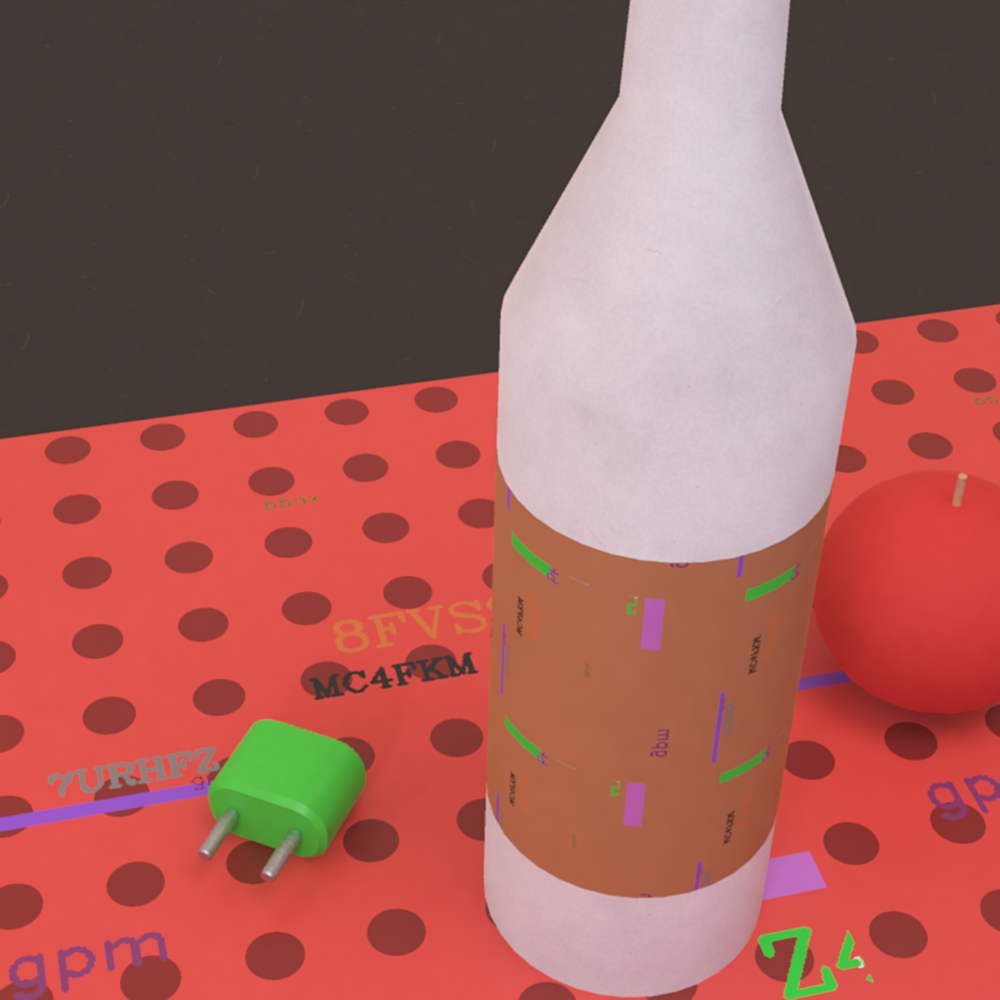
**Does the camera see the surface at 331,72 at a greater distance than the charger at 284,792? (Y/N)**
Y

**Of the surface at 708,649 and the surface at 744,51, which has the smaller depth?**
the surface at 744,51

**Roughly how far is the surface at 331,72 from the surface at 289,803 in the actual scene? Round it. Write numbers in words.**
ninety-five inches

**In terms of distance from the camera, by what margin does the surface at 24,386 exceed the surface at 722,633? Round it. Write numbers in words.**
seventy-one inches

